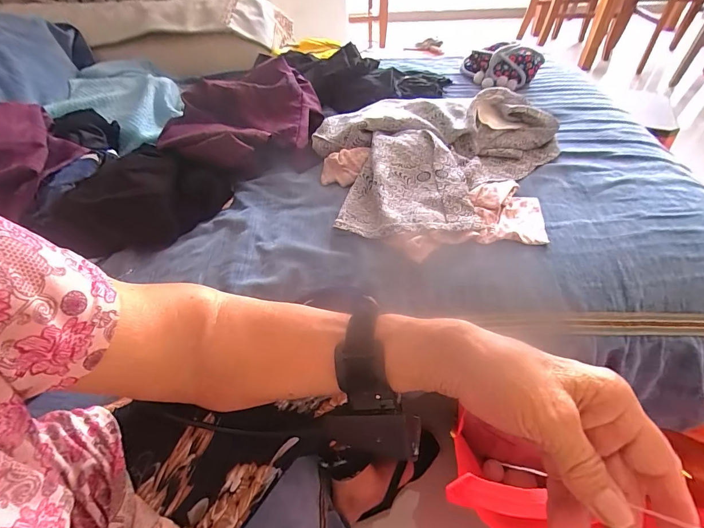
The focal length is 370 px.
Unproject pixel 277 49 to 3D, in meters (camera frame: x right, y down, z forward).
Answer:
(-0.214, -0.616, 1.051)

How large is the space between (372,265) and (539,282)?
0.219m

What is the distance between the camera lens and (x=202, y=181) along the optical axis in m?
0.580

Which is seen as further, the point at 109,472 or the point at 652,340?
the point at 652,340

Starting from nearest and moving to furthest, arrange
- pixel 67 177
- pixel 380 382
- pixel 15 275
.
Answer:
1. pixel 15 275
2. pixel 380 382
3. pixel 67 177

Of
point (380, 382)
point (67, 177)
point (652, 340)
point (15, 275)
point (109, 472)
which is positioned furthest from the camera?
point (67, 177)

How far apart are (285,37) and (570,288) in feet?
3.369

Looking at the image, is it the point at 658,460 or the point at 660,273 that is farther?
the point at 660,273

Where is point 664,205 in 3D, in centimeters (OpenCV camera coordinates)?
(48.8, -9.2, 56.9)

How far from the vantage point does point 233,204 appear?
0.606 metres

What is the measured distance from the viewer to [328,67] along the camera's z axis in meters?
0.868

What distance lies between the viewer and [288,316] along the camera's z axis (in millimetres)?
290

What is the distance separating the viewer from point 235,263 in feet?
1.661

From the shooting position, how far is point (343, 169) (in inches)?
24.69

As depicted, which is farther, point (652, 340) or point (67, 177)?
point (67, 177)

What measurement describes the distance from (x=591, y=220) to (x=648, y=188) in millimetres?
143

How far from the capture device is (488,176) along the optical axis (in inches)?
23.71

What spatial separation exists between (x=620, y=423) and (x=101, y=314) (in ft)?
0.989

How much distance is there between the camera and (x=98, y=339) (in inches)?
8.73

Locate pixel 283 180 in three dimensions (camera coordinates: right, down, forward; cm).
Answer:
(-12.1, -14.6, 64.3)

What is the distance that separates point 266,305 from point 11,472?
0.171 m

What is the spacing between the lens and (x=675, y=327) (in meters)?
0.467

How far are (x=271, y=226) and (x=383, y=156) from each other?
21.3cm
